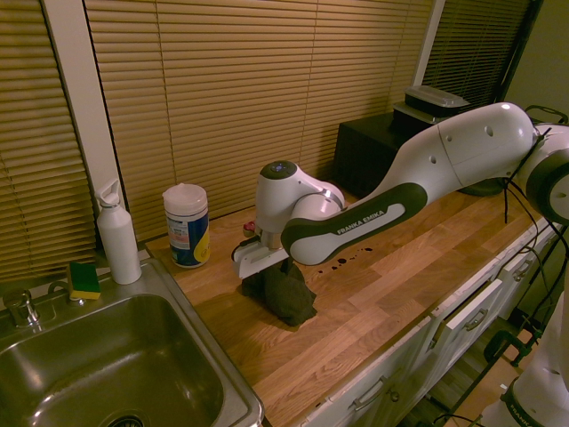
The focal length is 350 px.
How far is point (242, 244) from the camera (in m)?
0.737
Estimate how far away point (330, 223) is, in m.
0.586
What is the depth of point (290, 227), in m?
0.619
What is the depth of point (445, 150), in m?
0.528
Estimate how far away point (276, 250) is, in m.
0.799
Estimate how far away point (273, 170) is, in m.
0.669
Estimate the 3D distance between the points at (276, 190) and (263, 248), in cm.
16.1
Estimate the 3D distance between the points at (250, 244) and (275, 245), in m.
0.053
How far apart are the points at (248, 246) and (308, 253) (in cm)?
18.4
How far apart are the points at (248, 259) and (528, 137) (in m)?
0.531
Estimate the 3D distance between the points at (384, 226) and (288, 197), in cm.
19.0
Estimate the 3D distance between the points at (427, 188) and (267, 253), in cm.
37.6
